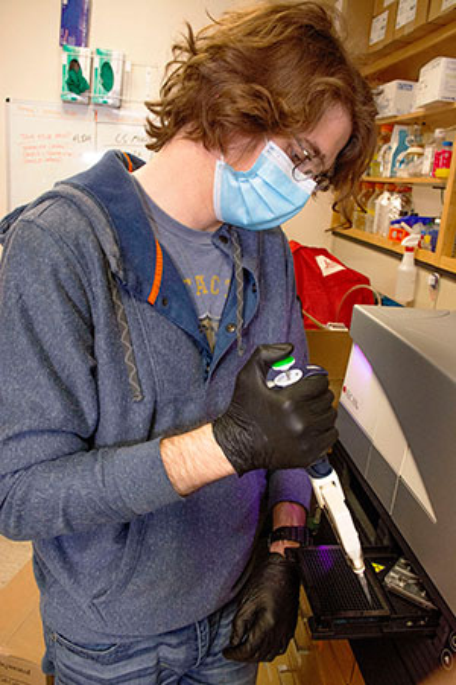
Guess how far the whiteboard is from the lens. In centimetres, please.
~197.0 cm
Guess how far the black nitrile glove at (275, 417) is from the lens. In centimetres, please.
~67.5 cm
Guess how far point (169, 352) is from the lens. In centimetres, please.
~74.8 cm
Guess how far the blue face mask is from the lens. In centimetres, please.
~81.0 cm
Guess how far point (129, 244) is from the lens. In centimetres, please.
~73.6 cm
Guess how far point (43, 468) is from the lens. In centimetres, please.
~67.5 cm
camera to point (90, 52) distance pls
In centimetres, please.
~184.0 cm
